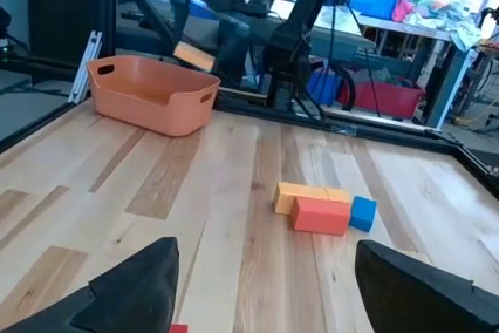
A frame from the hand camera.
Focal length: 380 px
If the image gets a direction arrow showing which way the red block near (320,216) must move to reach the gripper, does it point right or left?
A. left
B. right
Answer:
A
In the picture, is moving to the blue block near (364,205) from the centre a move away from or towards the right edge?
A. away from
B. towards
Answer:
B
